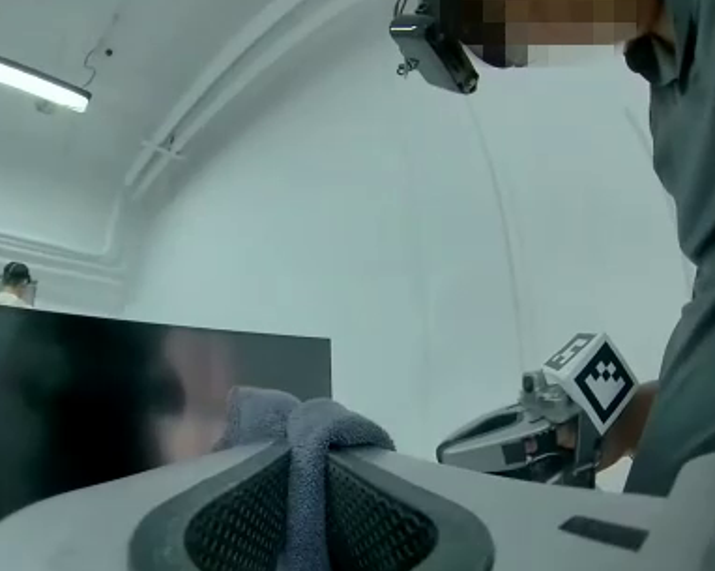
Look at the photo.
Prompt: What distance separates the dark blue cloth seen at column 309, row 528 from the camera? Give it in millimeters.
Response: 86 mm.

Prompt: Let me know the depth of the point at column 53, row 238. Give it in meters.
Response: 1.767 m.

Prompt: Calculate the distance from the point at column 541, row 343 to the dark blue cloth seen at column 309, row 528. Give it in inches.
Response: 34.6 in.

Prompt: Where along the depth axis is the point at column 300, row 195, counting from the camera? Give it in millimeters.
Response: 1437 mm.

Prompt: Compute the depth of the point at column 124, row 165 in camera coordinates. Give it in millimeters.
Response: 2455 mm.

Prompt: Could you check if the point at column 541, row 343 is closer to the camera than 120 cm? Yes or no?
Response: Yes.

